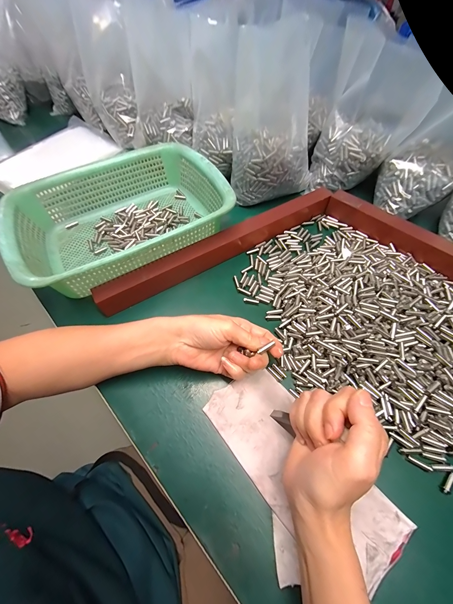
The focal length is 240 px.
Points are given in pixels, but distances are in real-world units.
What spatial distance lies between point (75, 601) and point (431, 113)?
62.6cm

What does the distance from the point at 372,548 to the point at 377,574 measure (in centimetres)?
1.5

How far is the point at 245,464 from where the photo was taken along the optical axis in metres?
0.24

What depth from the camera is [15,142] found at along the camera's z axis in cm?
64.1

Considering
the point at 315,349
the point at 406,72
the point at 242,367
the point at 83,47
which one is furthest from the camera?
the point at 83,47

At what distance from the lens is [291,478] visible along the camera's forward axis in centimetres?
19.0

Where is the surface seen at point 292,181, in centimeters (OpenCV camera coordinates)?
(11.4, -20.6, 41.8)

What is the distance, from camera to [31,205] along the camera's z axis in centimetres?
37.5

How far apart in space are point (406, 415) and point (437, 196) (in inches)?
12.94

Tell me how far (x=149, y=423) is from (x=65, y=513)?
0.383 feet

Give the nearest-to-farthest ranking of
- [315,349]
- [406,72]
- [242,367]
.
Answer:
[242,367] < [315,349] < [406,72]

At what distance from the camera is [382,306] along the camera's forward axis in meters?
0.30

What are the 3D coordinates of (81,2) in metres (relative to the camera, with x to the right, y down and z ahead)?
(-0.261, -0.542, 0.441)

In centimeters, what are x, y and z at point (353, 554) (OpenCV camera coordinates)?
(8.4, 16.7, 16.2)

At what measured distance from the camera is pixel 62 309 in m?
0.36

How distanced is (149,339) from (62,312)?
0.20m

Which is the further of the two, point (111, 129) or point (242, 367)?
point (111, 129)

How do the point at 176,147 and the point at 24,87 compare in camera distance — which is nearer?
the point at 176,147

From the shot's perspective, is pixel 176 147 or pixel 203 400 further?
pixel 176 147

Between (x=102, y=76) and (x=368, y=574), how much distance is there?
81.2 cm

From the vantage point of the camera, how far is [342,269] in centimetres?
34.7

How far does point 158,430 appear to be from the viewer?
10.23 inches

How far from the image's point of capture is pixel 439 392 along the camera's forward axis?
0.25m
